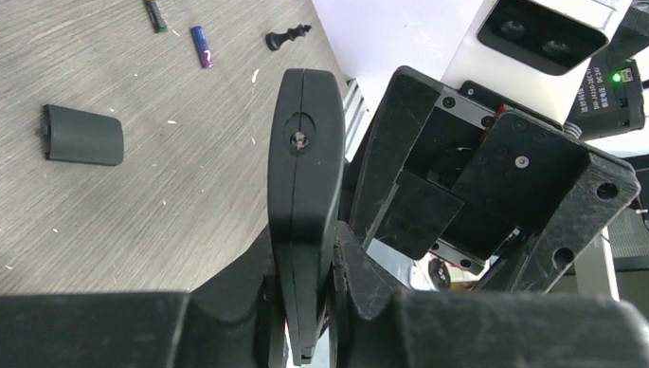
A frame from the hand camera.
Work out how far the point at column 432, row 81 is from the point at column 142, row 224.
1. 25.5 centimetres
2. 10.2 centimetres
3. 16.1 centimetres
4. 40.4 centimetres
1. 25.5 centimetres
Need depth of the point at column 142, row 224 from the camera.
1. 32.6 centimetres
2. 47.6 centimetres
1. 32.6 centimetres
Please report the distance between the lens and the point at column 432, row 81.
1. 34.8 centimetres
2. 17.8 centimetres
2. 17.8 centimetres
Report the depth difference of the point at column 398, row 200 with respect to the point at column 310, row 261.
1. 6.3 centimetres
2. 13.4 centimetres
2. 13.4 centimetres
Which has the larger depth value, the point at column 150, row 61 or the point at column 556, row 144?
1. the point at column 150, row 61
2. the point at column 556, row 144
1. the point at column 150, row 61
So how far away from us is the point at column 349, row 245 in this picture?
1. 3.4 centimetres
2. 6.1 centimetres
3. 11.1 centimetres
3. 11.1 centimetres
